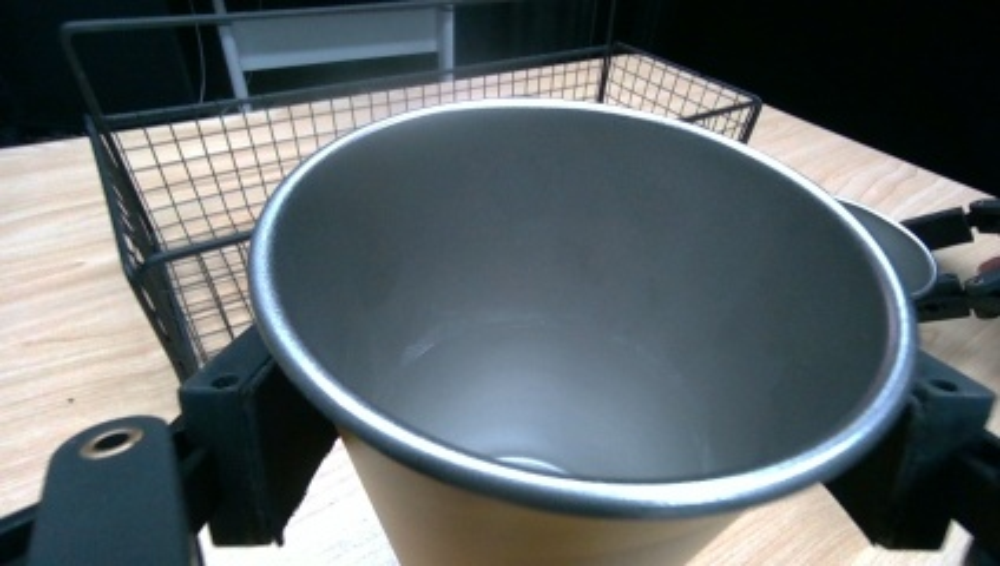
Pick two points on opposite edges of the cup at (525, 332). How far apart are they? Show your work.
Actual span ≈ 6.9 cm
Opposite edges: (260, 332), (913, 332)
Span in the image = 913 - 260 = 653 px
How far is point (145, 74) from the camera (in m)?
1.357
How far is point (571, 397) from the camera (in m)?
0.133
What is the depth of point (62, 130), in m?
1.498
